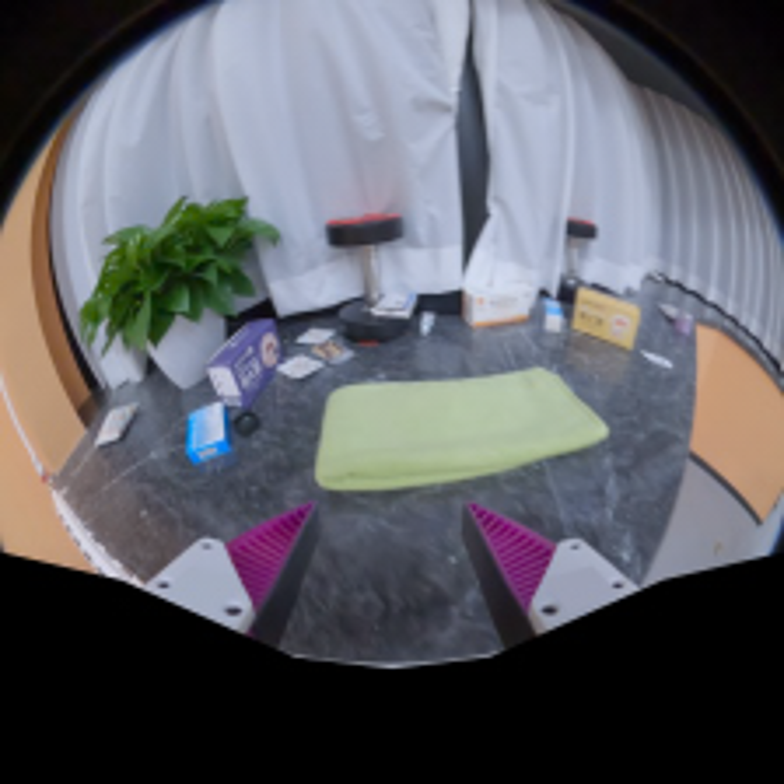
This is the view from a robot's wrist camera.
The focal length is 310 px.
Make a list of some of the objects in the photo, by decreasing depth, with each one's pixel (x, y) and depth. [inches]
1. small white card: [313, 337]; 27.6 in
2. black red stool: [579, 232]; 26.5 in
3. white orange box: [481, 309]; 26.2 in
4. small white card: [299, 365]; 23.6 in
5. yellow box: [614, 320]; 22.4 in
6. black red stool: [362, 232]; 20.3 in
7. purple box: [250, 358]; 20.1 in
8. black ring: [246, 421]; 18.3 in
9. blue box: [208, 432]; 16.6 in
10. green potted plant: [169, 288]; 16.3 in
11. green folded towel: [414, 432]; 15.3 in

